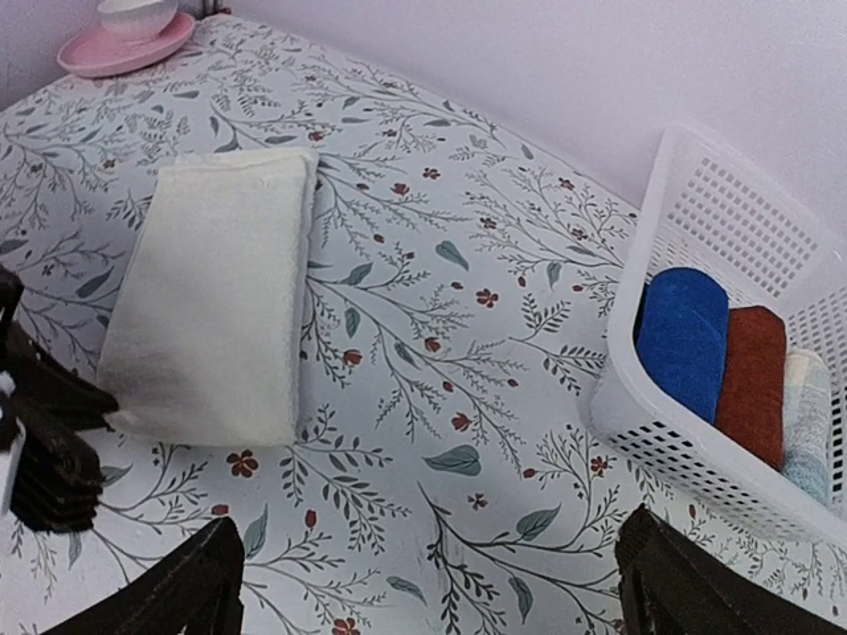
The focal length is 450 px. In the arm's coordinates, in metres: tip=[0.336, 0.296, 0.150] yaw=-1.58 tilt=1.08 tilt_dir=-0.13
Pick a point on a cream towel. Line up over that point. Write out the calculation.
Cream towel: at (201, 347)
Going straight down, the gripper lands at: (375, 575)
Gap right in the image ≈ -0.114 m
Gap up in the image ≈ 0.125 m
Image right, in the arm's axes = (cos(yaw), sin(yaw)) = (cos(-1.58), sin(-1.58)) = (-0.009, -1.000)
Image up, in the arm's axes = (-sin(yaw), cos(yaw)) = (1.000, -0.009)
Move = gap right × image right + gap up × image up = -0.114 × (-0.009, -1.000) + 0.125 × (1.000, -0.009) = (0.126, 0.113) m
Goal = tip + move = (0.336, 0.296) + (0.126, 0.113) = (0.462, 0.409) m
Length of the move = √(0.126² + 0.113²) = 0.169 m
Lined up before the move (within 0.02 m)? 0.169 ≥ 0.02, so no
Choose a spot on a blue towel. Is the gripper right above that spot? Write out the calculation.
Blue towel: at (680, 347)
Going straight down, the gripper lands at: (375, 575)
Gap right in the image ≈ 0.184 m
Gap up in the image ≈ 0.120 m
Image right, in the arm's axes = (cos(yaw), sin(yaw)) = (cos(-1.58), sin(-1.58)) = (-0.009, -1.000)
Image up, in the arm's axes = (-sin(yaw), cos(yaw)) = (1.000, -0.009)
Move = gap right × image right + gap up × image up = 0.184 × (-0.009, -1.000) + 0.120 × (1.000, -0.009) = (0.118, -0.185) m
Goal = tip + move = (0.336, 0.296) + (0.118, -0.185) = (0.454, 0.111) m
Length of the move = √(0.118² + (-0.185)²) = 0.219 m
Lined up (within 0.02 m)? 0.219 ≥ 0.02, so no
